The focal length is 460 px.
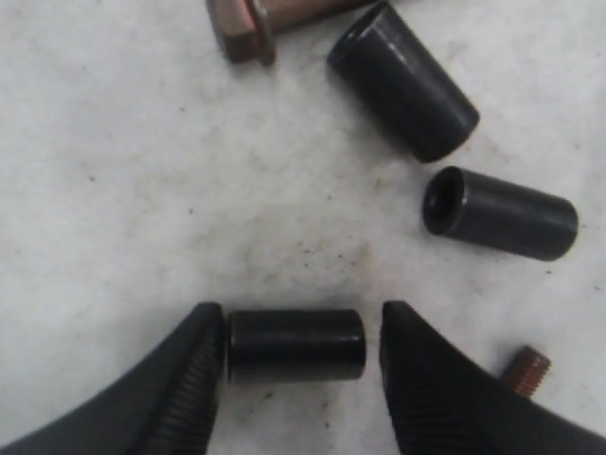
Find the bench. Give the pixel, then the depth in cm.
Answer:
[115, 142], 10.8 cm

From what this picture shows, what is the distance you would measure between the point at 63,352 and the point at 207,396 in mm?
45

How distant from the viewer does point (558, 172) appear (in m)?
0.133

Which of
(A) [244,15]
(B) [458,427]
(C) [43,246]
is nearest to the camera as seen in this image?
(B) [458,427]

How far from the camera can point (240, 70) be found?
0.357ft

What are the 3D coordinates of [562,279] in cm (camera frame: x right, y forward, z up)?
(8.0, 14.4, -2.2)

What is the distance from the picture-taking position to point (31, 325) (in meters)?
0.117

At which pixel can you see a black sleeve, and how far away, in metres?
[295,346], 0.116 metres

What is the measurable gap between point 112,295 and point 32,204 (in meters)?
0.029

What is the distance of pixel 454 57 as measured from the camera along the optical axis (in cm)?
11.8

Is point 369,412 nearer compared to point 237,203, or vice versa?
point 237,203

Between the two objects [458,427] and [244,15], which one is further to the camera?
[244,15]

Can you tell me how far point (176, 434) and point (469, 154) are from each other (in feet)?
0.317

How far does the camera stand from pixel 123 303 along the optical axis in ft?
0.392

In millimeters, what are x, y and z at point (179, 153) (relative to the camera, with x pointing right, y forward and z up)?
(-30, 112, 13)

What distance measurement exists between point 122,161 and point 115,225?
0.052 ft

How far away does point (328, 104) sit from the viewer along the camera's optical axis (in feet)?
0.377

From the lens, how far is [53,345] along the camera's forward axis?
11.9cm

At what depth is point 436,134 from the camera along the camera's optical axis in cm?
10.6
